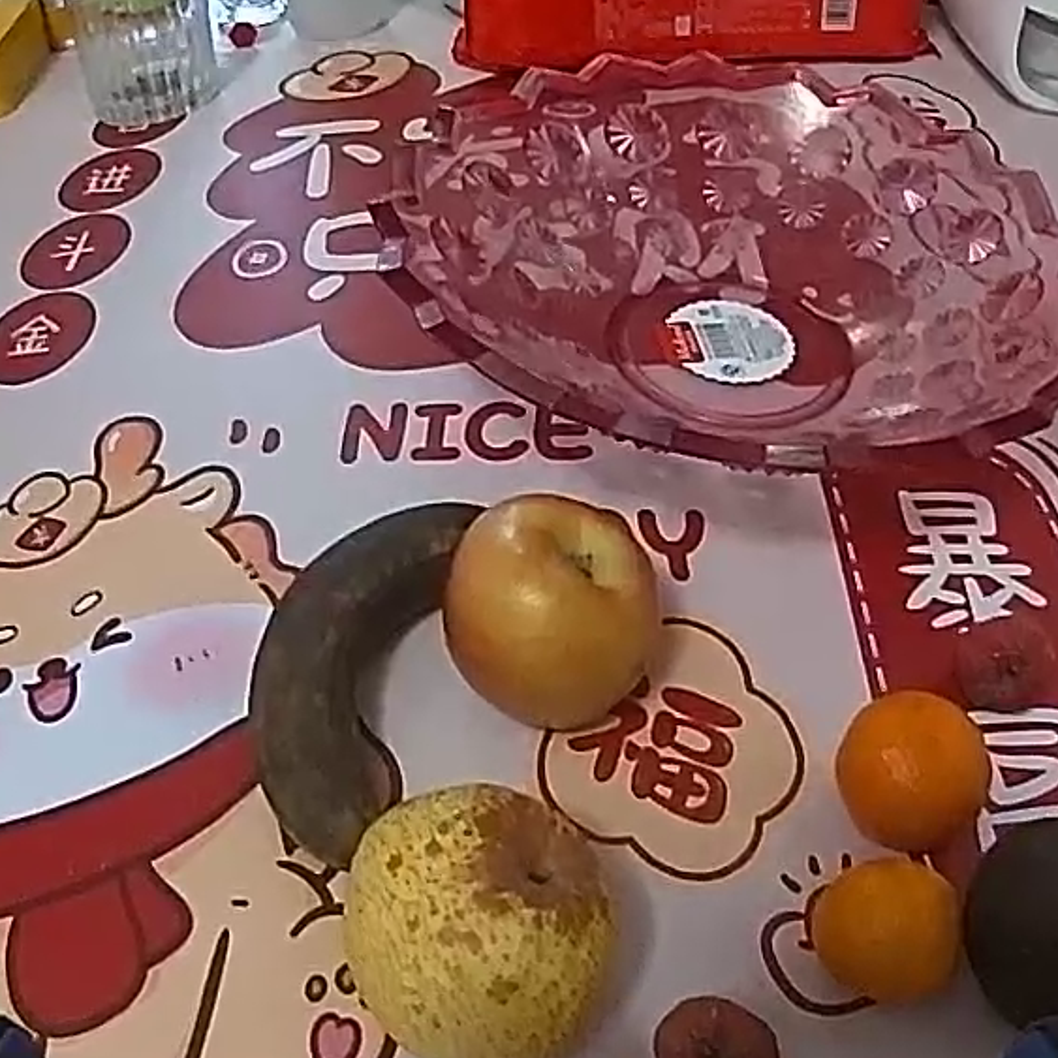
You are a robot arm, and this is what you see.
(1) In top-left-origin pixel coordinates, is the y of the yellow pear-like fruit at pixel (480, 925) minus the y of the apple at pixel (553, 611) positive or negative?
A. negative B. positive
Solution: B
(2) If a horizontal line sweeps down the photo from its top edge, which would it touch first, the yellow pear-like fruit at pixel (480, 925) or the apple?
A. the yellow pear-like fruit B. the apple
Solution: B
